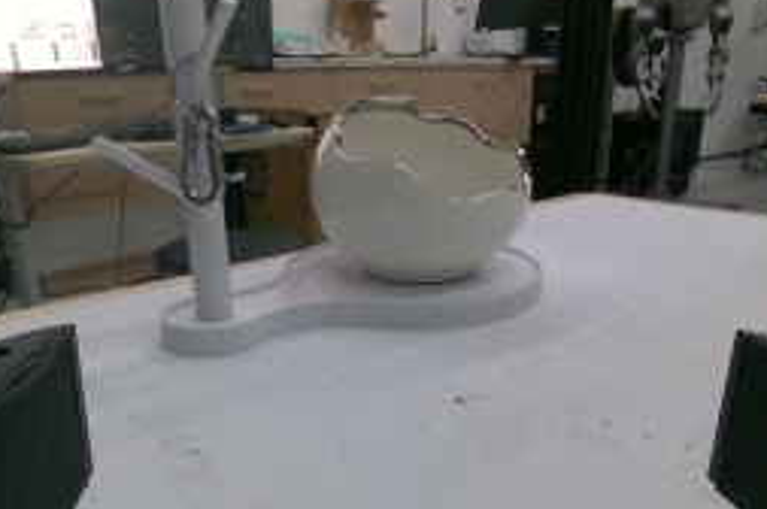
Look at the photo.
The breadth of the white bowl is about 12.1 centimetres.
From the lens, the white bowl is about 35.5 centimetres away.
